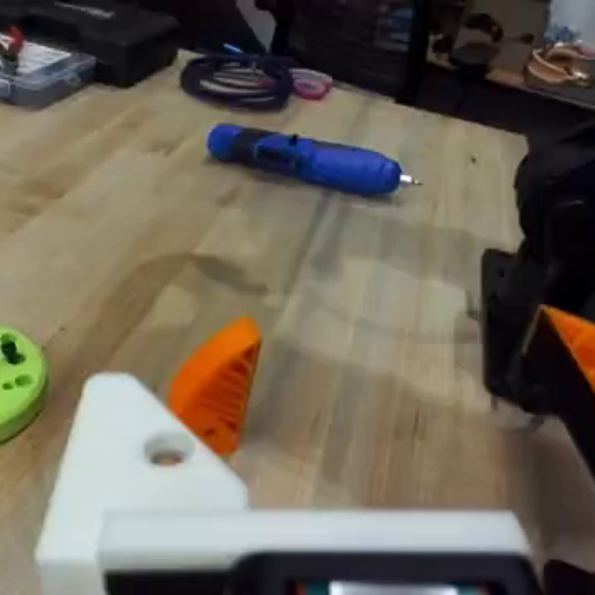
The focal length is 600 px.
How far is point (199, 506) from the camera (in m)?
0.093
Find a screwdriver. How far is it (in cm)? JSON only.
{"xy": [346, 167], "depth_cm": 61.1}
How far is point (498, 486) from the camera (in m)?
0.357
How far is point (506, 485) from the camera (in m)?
0.359
